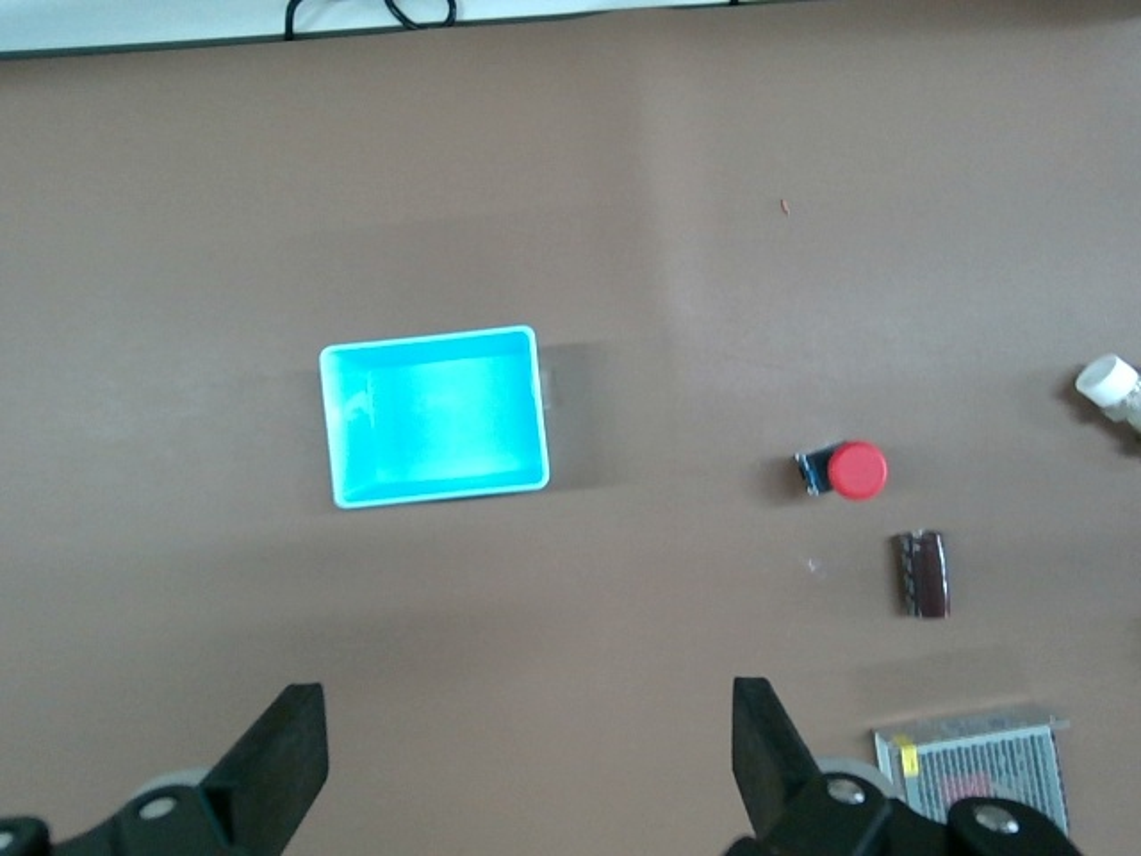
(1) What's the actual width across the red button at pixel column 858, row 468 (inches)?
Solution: 1.5 in
